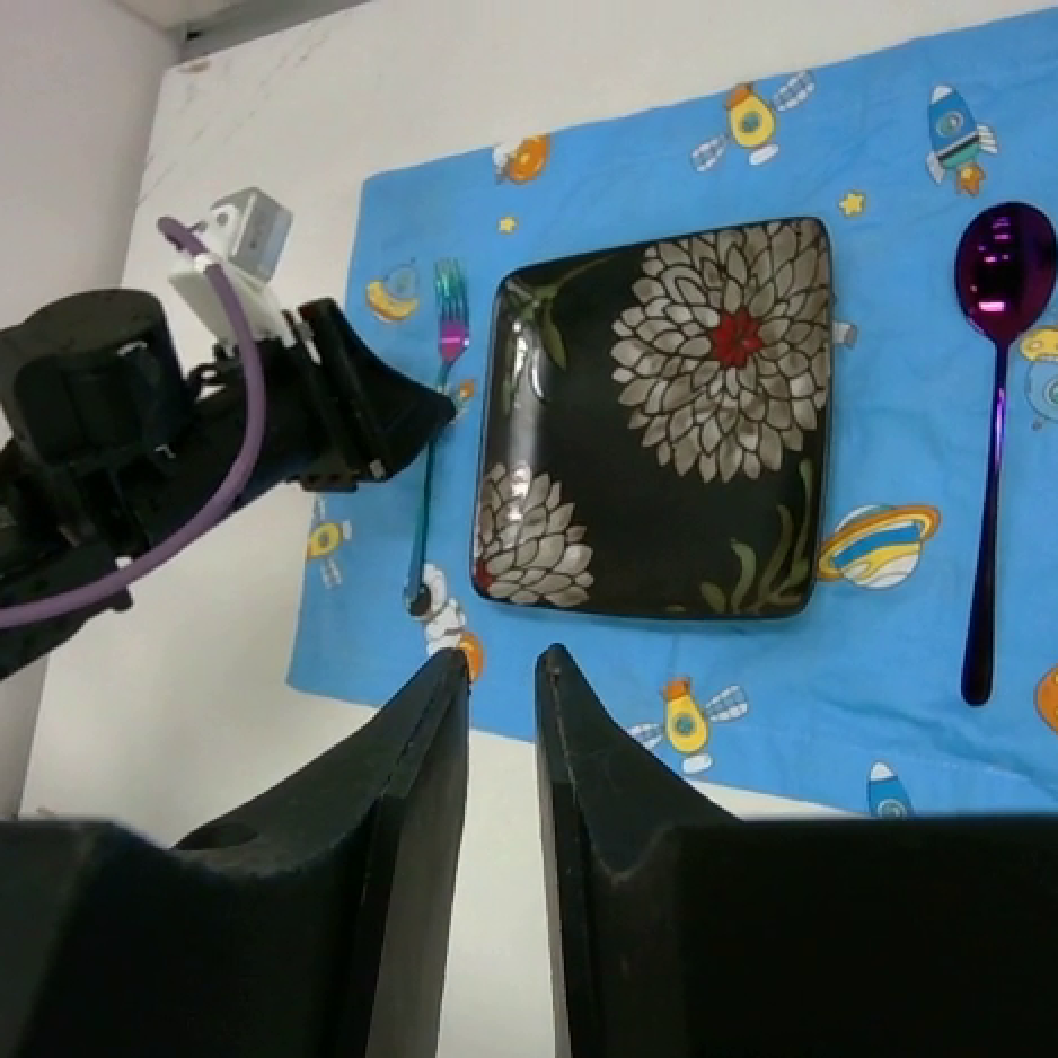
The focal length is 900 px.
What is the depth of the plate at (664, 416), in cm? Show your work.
Actual size ≈ 19.3 cm
Opposite edges: (646, 617), (663, 239)
Size in pixels = √((663 - 646)² + (617 - 239)²) = 378 px
Distance from the camera = focal length × actual size / size in pixels = 900 × 19.3 / 378 = 46.0 cm
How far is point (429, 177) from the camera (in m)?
0.59
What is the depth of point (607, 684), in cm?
46.6
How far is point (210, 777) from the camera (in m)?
0.64
